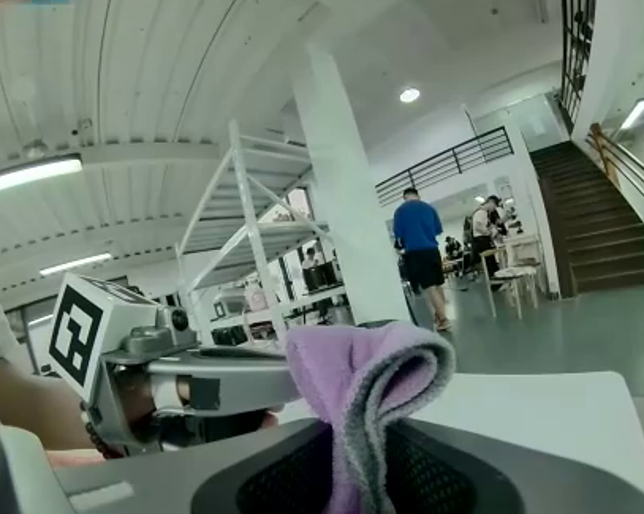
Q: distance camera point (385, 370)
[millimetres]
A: 82 mm
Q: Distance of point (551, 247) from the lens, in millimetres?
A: 1767 mm
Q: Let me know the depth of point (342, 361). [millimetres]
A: 95 mm
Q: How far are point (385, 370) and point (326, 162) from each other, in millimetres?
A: 1385 mm
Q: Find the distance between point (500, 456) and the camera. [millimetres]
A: 43 mm
